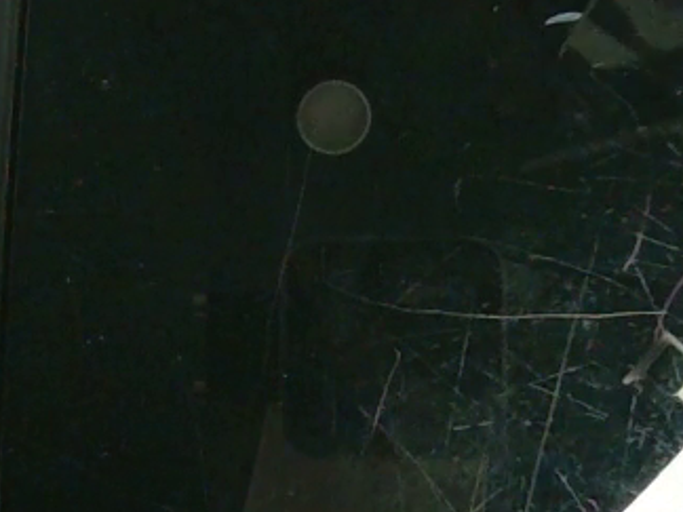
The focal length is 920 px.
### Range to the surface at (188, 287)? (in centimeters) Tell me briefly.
From where the picture was taken, the surface at (188, 287) is about 8.5 cm away.

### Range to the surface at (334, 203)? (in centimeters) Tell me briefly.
From where the picture was taken, the surface at (334, 203) is about 8.6 cm away.

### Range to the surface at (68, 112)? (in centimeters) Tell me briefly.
From where the picture was taken, the surface at (68, 112) is about 8.7 cm away.

